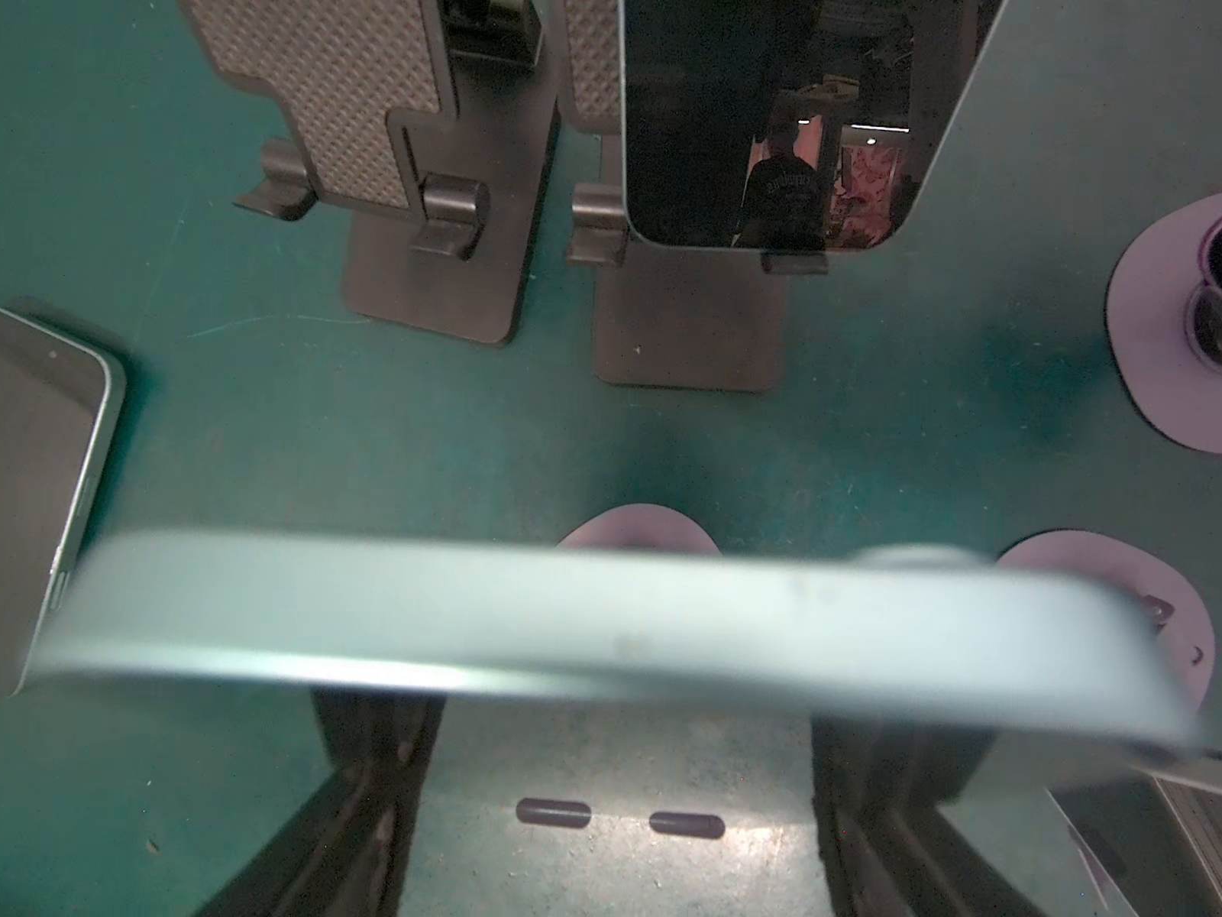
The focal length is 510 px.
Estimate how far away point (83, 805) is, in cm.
22.2
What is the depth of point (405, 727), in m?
0.076
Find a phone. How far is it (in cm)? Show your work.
Position in the image: (791, 103)
Endpoints: (623, 125), (946, 125)
Size in pixels = 946 - 623 = 323 px
True size ≈ 6.9 cm
Distance = focal length · true size / size in pixels = 510 · 6.9 / 323 = 10.9 cm
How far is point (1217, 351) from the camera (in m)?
0.177
